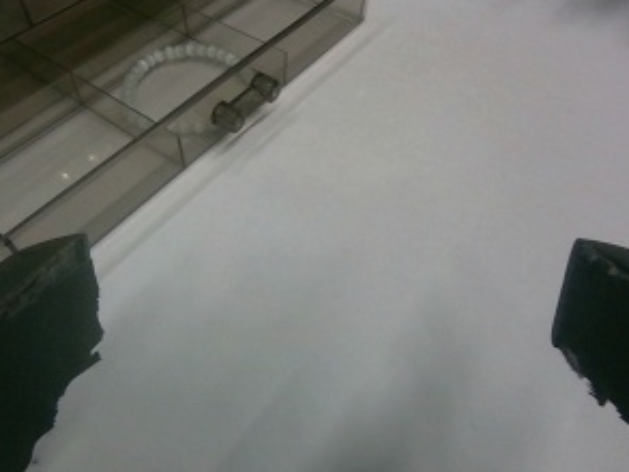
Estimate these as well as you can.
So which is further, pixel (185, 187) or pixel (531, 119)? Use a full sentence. Between pixel (531, 119) and pixel (185, 187), the one that lies farther from the camera is pixel (531, 119).
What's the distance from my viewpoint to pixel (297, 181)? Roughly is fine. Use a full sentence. Seen from the camera, pixel (297, 181) lies at a depth of 8 in.
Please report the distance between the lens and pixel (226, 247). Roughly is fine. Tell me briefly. The camera depth at pixel (226, 247) is 7 in.
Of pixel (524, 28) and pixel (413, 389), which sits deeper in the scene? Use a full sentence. Comparing pixel (524, 28) with pixel (413, 389), the object at greater depth is pixel (524, 28).
